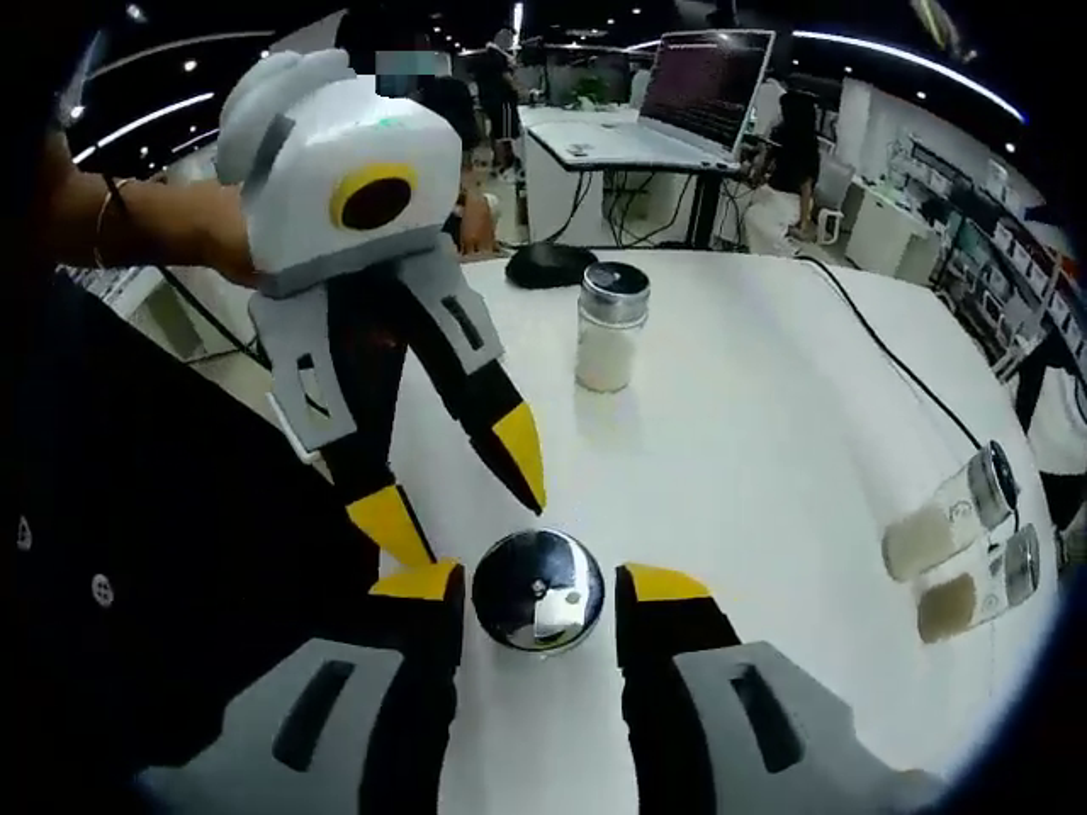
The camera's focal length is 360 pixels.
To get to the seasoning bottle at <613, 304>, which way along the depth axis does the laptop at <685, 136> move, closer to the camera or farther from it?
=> closer
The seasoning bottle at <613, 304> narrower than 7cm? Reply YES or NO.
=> YES
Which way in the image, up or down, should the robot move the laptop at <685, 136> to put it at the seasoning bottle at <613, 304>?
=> down
